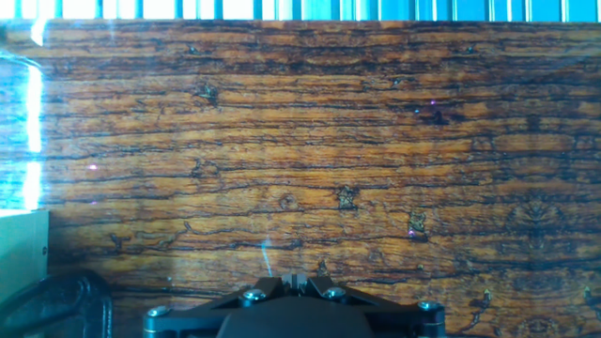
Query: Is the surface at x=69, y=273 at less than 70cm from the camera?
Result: yes
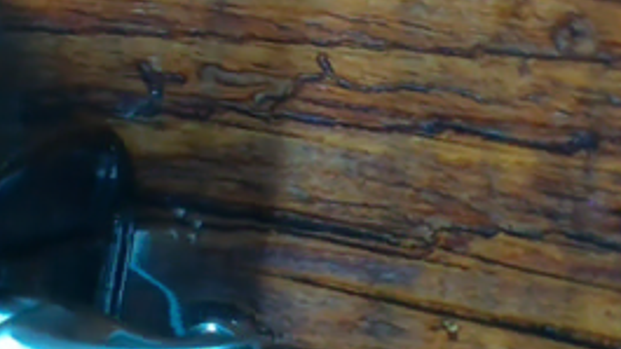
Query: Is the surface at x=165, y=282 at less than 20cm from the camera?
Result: no
